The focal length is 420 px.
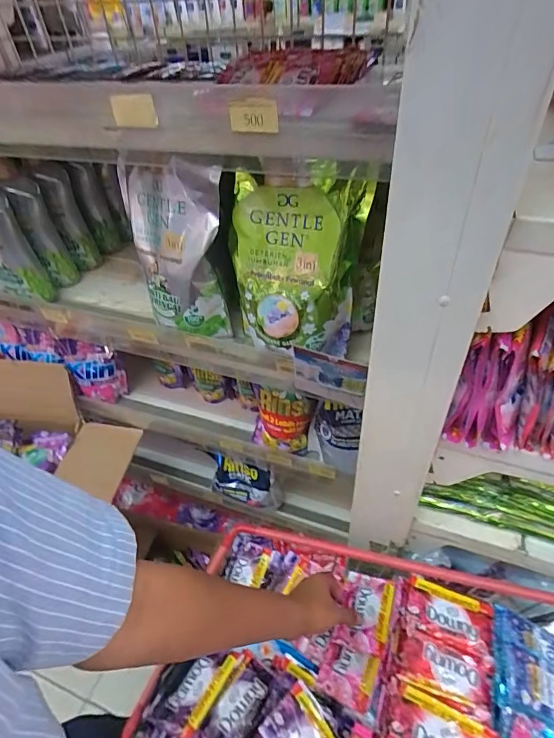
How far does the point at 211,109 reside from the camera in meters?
0.46

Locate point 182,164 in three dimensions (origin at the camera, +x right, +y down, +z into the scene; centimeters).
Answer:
(-11.4, -24.5, 50.4)

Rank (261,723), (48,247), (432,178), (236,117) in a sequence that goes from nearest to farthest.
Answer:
1. (432,178)
2. (236,117)
3. (261,723)
4. (48,247)

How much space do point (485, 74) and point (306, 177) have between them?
230 millimetres

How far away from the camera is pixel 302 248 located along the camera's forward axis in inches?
19.94

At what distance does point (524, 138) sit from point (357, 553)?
1.784ft

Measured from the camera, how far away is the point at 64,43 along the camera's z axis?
886mm

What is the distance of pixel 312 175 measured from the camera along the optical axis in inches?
18.34

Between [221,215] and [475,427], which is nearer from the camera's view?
[475,427]

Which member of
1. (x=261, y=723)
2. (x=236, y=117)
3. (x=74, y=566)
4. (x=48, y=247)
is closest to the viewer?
(x=74, y=566)

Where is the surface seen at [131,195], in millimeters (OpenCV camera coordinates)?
(-209, -249, 605)

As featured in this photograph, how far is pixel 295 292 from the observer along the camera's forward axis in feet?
1.72

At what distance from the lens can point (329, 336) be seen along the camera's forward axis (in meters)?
0.56

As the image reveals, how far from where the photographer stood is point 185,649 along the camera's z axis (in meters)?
0.38

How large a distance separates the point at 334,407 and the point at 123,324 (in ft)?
1.21

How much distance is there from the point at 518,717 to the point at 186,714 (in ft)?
1.27

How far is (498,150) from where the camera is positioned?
0.997 ft

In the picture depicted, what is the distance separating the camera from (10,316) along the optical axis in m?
0.77

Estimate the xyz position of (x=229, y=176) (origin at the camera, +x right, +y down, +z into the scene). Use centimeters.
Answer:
(-5.5, -22.5, 49.0)

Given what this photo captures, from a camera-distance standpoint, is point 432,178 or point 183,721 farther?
point 183,721

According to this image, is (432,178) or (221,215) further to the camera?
(221,215)

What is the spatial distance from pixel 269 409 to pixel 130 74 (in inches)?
25.84

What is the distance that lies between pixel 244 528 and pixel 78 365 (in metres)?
0.51
